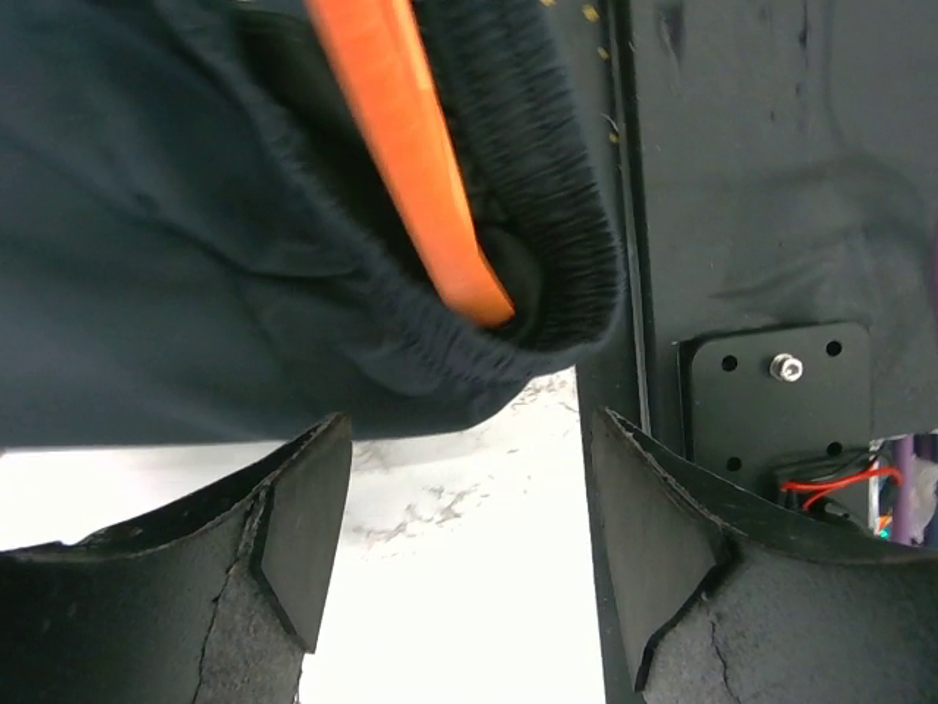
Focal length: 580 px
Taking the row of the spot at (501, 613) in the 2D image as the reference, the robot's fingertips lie above it.
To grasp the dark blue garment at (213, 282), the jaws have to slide left.
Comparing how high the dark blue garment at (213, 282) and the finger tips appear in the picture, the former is higher.
